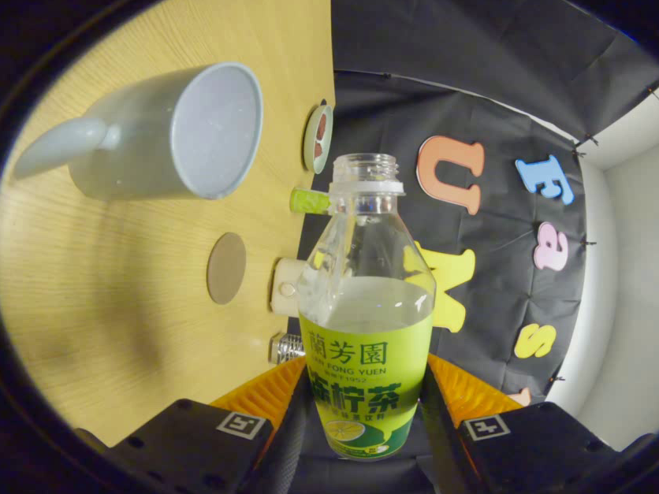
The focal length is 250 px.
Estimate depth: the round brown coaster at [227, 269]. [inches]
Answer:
11.5 inches
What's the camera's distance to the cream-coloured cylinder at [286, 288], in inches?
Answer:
18.9 inches
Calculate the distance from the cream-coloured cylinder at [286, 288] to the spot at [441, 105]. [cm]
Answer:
95.9 centimeters
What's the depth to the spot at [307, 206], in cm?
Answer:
52.9 centimeters
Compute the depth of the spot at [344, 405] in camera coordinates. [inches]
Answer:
3.7 inches
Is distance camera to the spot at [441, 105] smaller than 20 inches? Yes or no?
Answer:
no
